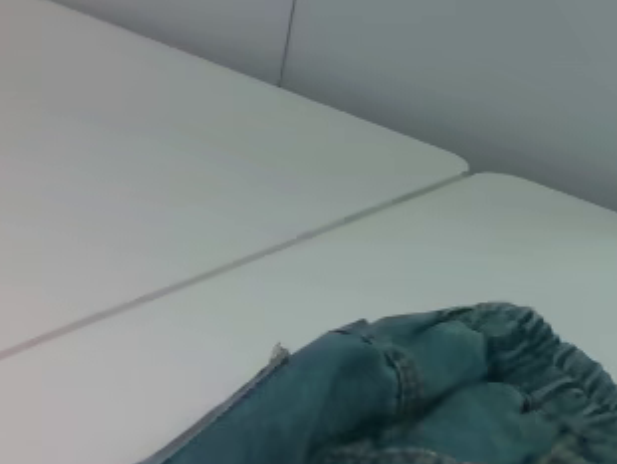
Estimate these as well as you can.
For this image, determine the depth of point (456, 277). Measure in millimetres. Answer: 619
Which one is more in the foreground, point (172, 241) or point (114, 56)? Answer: point (172, 241)
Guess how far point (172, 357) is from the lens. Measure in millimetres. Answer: 493
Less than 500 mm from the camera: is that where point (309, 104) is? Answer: No.
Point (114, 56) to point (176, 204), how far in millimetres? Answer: 275
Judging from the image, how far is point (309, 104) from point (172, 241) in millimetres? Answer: 290
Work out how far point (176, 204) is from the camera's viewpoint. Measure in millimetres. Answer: 645
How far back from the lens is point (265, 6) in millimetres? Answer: 904
